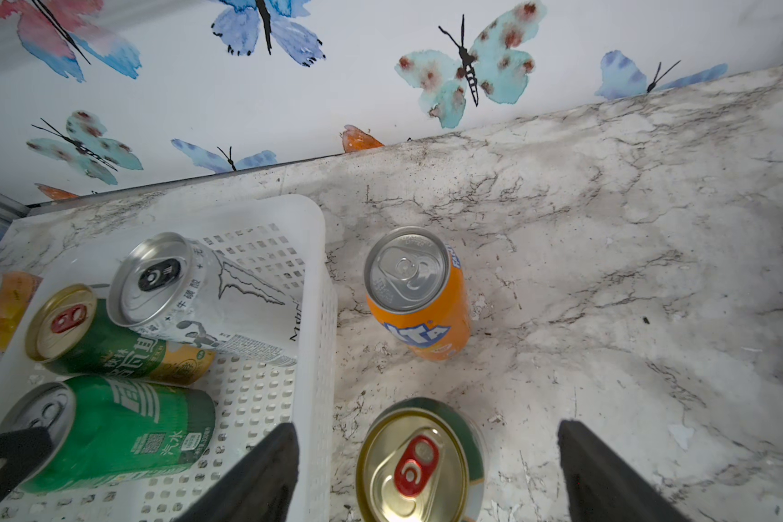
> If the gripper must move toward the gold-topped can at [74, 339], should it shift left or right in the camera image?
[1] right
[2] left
2
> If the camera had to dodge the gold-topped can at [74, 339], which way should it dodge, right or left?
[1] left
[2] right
2
